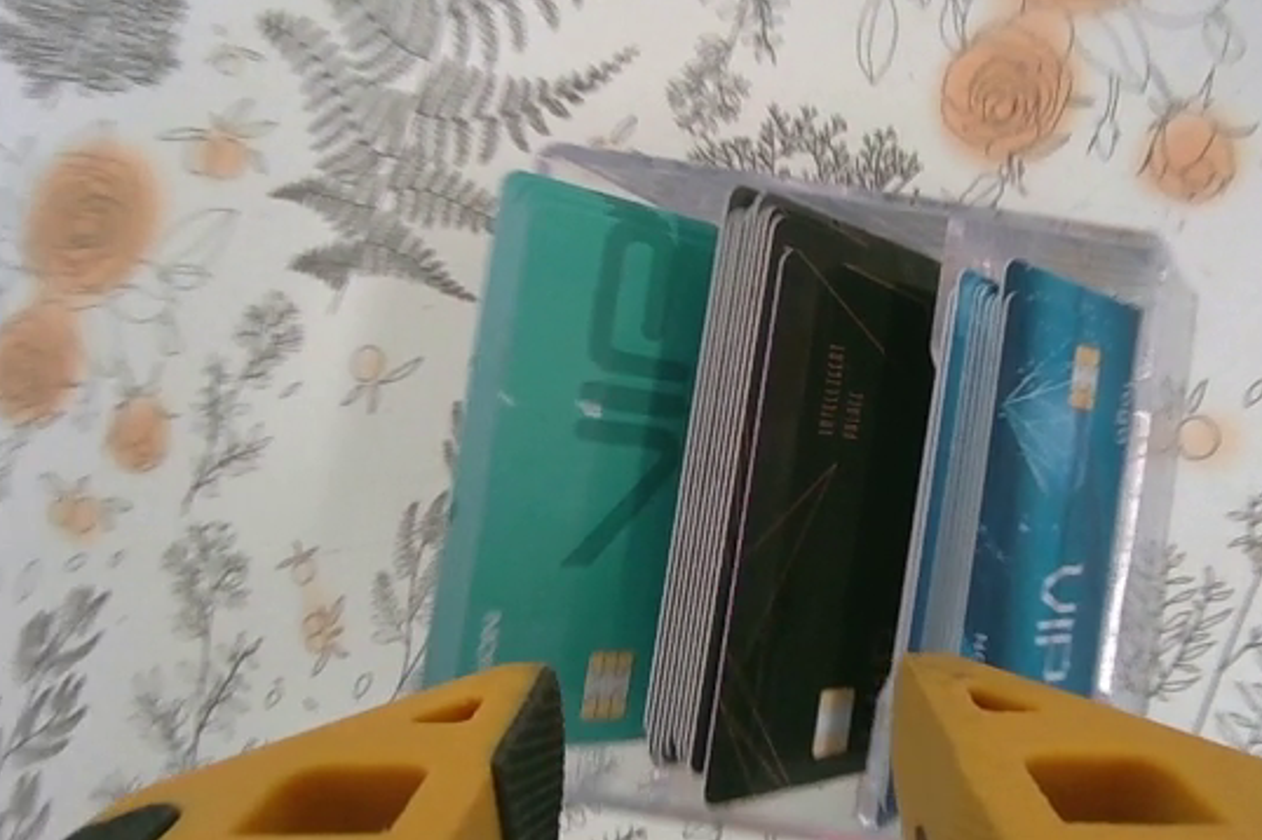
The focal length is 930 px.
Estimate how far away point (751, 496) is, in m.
0.138
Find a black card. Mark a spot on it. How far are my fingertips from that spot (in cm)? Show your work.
Where the fingertips would meet: pixel (724, 705), depth ≈ 9.3 cm
Black card: pixel (822, 524), depth ≈ 14.8 cm
Forward = object depth - fingertip depth = 14.8 - 9.3 = 5.5 cm
Right of the fingertips ≈ 1.7 cm
Down from the fingertips ≈ -0.9 cm
Total distance = √(forward² + right² + down²) = √(5.5² + 1.7² + (-0.9)²) = 5.8 cm
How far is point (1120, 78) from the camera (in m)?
0.194
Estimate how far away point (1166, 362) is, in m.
0.187
